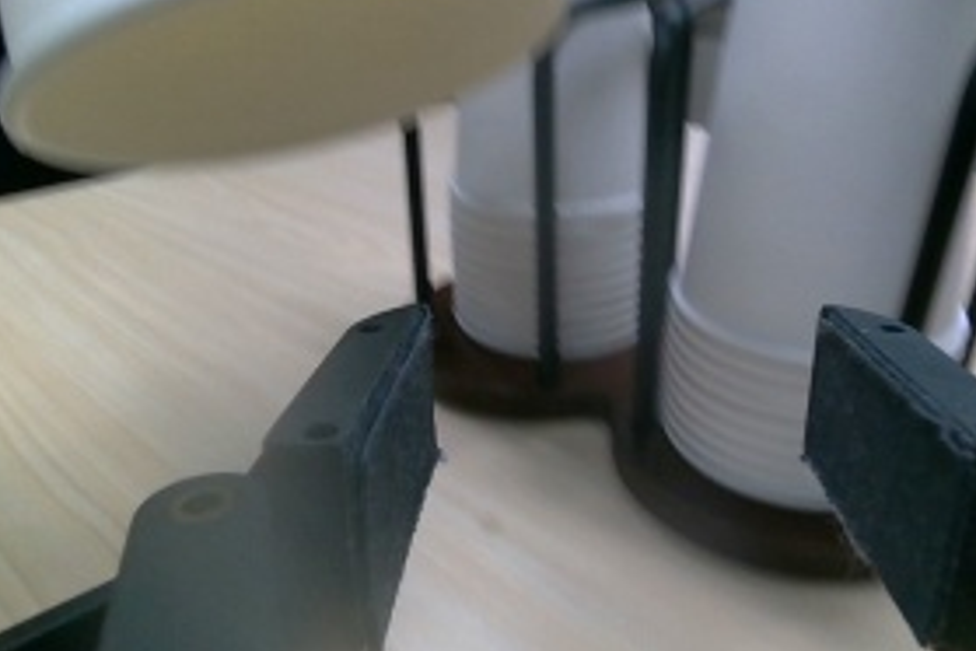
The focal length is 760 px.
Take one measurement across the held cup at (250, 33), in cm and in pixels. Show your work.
Real span ≈ 7.5 cm
Opposite edges: (5, 33), (547, 33)
Apparent span = 547 − 5 = 542 px
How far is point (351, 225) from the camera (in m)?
0.41
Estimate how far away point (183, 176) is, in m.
0.48
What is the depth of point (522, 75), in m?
0.22
